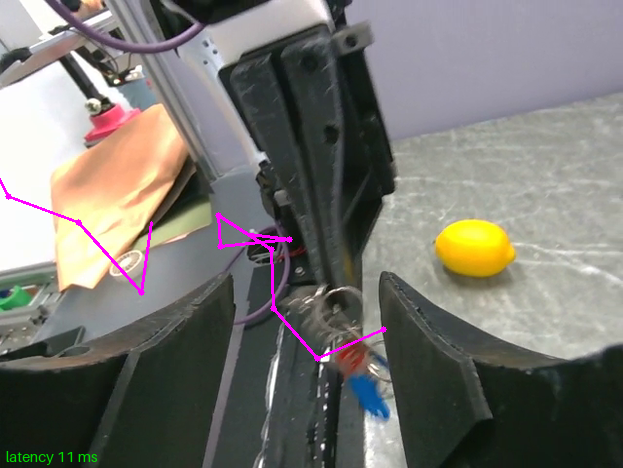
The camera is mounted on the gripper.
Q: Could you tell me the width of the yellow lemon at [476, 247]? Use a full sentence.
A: Measured across, the yellow lemon at [476, 247] comes to 9 centimeters.
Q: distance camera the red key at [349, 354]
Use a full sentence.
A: From the viewpoint of this photo, the red key at [349, 354] is 19 centimeters away.
